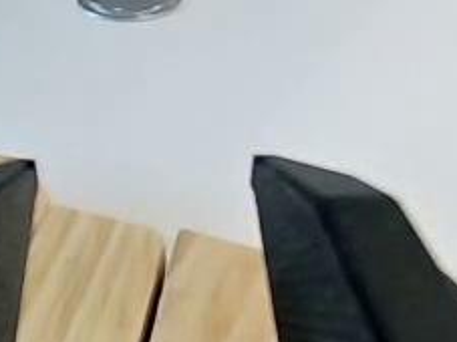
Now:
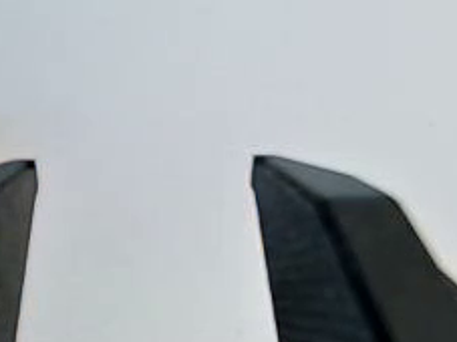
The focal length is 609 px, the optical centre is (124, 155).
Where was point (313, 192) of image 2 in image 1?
on the gripper
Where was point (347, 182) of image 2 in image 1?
on the gripper
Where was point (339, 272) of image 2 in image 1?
on the gripper
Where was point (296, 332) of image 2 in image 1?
on the gripper
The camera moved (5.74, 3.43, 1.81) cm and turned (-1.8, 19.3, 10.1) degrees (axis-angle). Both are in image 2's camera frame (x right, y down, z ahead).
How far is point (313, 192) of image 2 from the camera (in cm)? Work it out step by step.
Same point in image 1: it moves with the camera, so can't triangulate
Estimated depth ≈ 7.7 cm
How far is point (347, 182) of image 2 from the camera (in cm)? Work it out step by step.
Same point in image 1: it moves with the camera, so can't triangulate
Estimated depth ≈ 8.0 cm
